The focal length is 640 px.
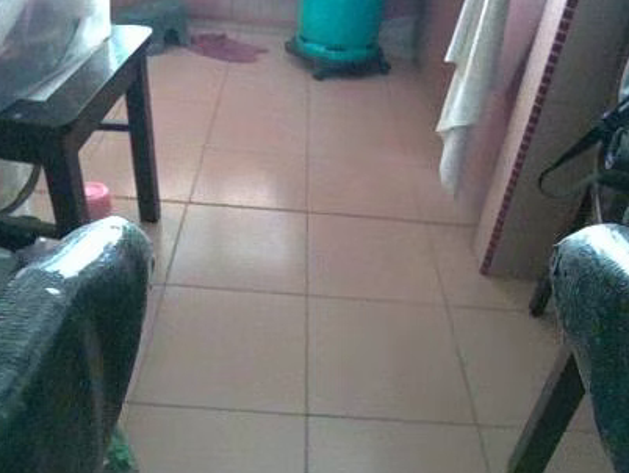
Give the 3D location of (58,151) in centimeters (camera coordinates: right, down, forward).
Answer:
(-34.3, -11.5, 83.6)

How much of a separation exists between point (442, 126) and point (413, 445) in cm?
66.3

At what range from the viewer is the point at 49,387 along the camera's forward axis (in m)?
0.07

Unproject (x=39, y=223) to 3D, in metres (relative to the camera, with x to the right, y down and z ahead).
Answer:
(-0.414, -0.021, 0.944)

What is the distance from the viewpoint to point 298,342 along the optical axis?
3.638ft

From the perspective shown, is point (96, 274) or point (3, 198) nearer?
point (96, 274)

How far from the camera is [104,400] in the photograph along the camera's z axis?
0.08 meters

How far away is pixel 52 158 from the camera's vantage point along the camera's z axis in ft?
2.77

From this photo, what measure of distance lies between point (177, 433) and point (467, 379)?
482 mm

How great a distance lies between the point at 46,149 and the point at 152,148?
0.41 metres

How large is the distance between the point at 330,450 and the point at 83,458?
924mm

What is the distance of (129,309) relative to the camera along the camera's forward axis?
3.53 inches

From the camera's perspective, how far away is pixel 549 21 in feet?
3.39

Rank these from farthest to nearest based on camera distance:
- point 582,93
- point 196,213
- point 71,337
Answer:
1. point 196,213
2. point 582,93
3. point 71,337

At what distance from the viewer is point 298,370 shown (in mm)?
1060

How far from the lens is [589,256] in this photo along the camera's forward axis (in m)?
0.09

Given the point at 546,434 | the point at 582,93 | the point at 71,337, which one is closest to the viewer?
the point at 71,337

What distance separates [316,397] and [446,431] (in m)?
0.21

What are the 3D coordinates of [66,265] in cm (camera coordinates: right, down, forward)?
(-3.0, 0.3, 7.5)

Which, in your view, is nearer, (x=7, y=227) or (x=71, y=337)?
(x=71, y=337)

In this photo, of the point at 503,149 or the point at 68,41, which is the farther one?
the point at 503,149

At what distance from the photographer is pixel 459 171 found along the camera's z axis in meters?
1.38

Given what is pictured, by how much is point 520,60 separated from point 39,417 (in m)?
1.21
